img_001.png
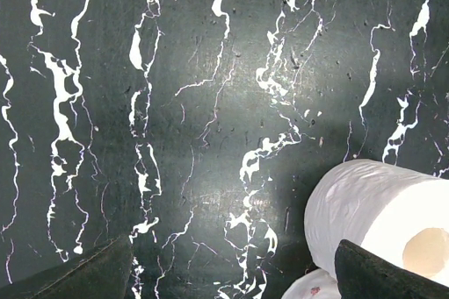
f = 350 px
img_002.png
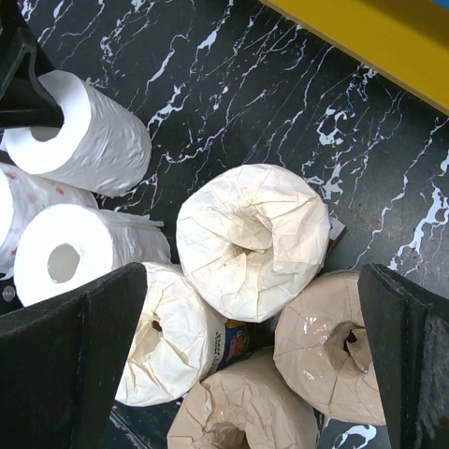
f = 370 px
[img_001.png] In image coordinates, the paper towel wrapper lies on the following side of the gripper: right.
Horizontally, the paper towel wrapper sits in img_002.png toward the left.
